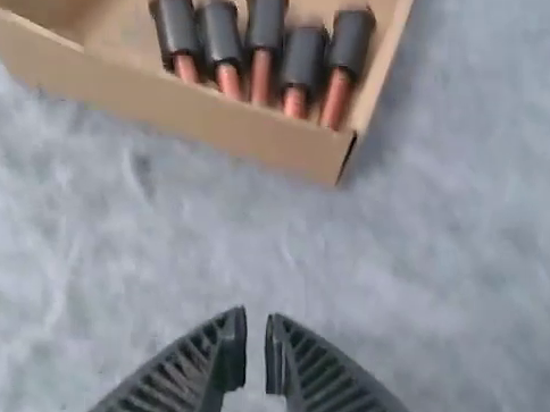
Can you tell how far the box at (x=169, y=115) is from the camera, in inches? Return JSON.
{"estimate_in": 8.3}
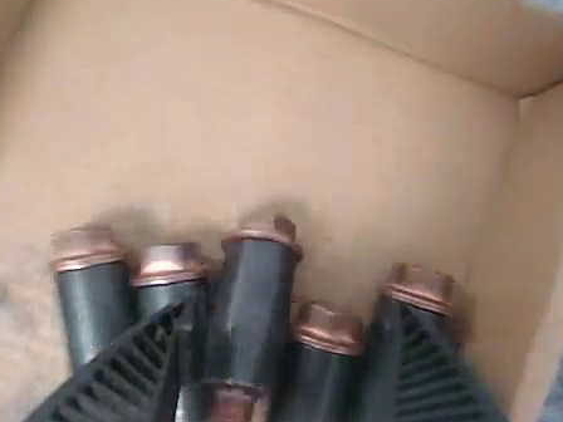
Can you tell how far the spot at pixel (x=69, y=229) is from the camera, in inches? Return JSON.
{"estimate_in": 6.0}
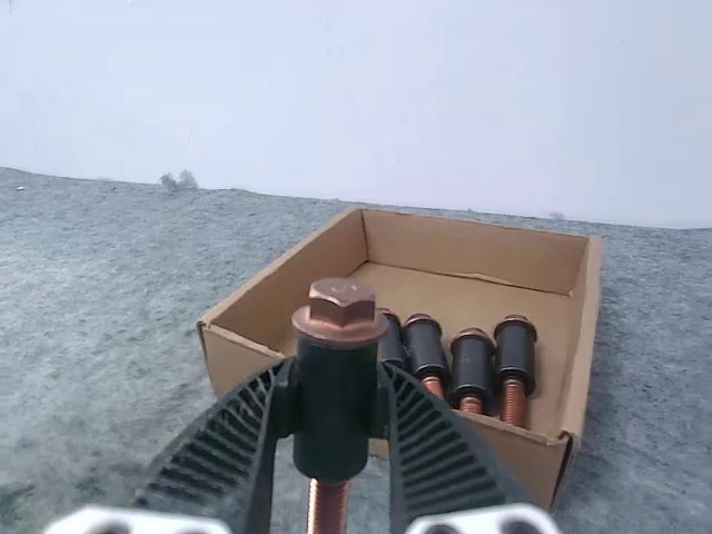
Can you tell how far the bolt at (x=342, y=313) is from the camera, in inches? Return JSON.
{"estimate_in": 4.1}
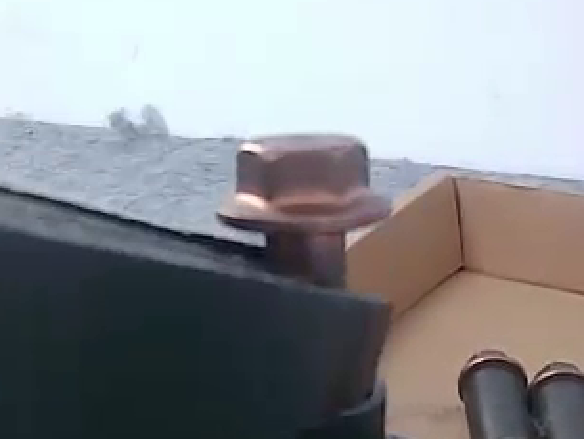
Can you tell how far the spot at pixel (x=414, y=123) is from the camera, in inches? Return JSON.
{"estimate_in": 17.9}
